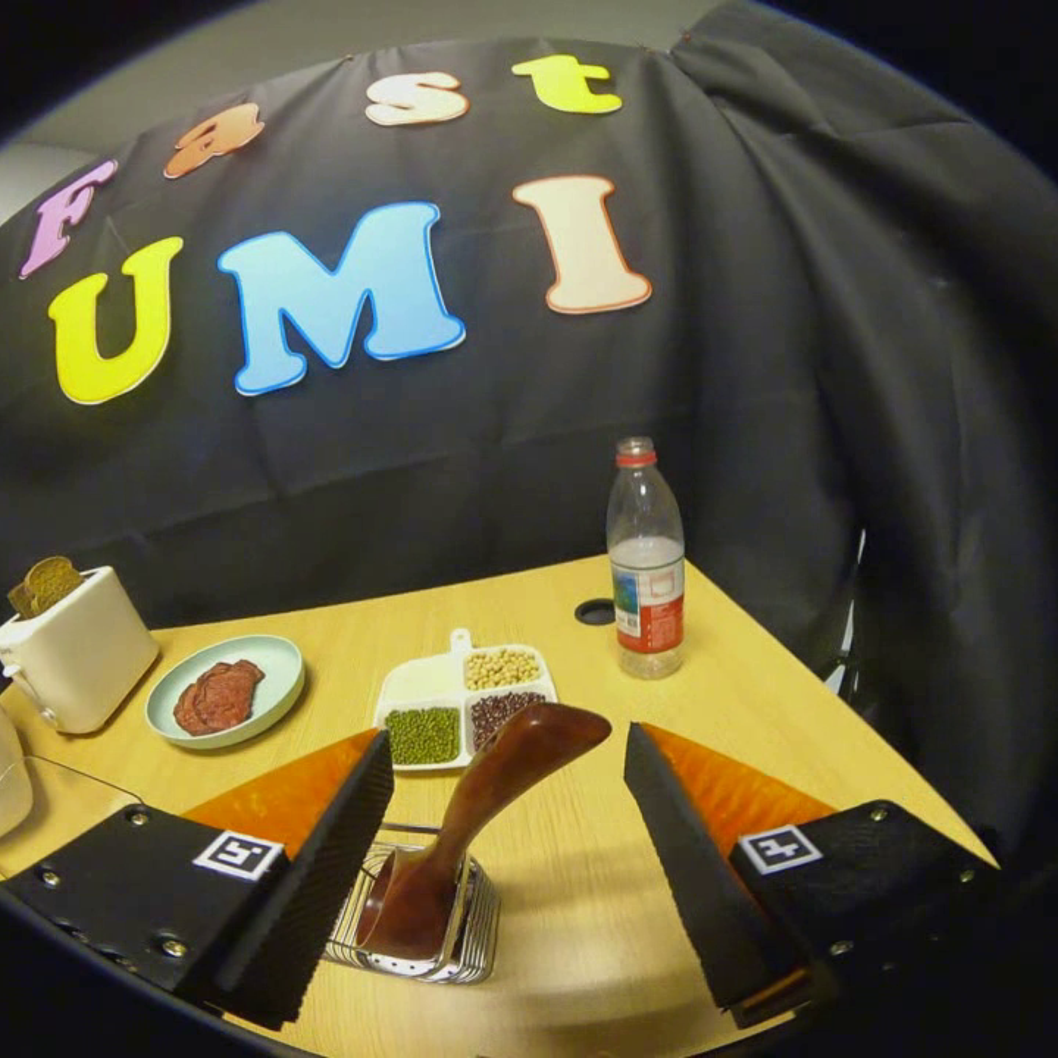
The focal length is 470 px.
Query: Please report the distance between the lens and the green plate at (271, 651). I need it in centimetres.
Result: approx. 47.1 centimetres
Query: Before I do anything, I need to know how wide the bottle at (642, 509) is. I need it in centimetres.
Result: approx. 5.6 centimetres
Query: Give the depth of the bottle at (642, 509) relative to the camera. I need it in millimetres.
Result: approx. 323 millimetres
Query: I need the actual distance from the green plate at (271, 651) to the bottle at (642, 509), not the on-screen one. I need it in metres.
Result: approx. 0.426 metres
